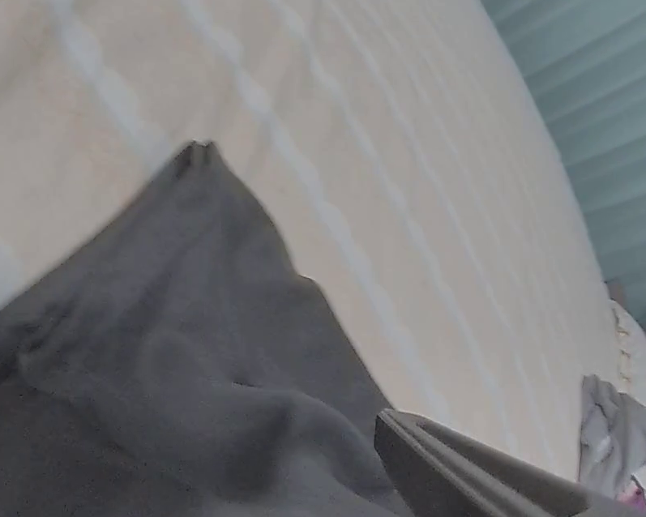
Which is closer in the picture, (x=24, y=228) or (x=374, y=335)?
(x=24, y=228)

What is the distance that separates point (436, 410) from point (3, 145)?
11.13 inches

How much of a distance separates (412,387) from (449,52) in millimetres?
478

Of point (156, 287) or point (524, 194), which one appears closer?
point (156, 287)

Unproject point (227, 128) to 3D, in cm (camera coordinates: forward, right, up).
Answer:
(18.8, -4.3, 6.1)

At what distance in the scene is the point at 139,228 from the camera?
0.141 metres

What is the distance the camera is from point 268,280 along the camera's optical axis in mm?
178

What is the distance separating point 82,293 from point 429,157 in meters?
0.317

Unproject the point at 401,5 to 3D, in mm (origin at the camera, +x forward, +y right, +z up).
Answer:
(463, 109, 293)

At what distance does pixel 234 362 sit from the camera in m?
0.154

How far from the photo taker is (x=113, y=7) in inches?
5.89

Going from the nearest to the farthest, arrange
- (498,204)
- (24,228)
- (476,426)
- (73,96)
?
(24,228) → (73,96) → (476,426) → (498,204)

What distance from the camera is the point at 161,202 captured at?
0.151 meters

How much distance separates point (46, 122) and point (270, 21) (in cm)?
17.0

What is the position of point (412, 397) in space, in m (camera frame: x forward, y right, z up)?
(0.258, 0.056, -0.083)

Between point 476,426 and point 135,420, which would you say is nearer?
point 135,420

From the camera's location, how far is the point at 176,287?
0.145 metres

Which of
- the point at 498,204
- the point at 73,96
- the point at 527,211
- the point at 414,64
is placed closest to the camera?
the point at 73,96

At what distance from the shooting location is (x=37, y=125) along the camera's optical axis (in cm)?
11.6

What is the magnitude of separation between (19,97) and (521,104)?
3.457ft

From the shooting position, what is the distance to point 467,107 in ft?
1.720

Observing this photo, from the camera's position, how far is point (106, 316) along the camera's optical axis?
0.123 metres

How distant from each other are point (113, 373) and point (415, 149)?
0.298m
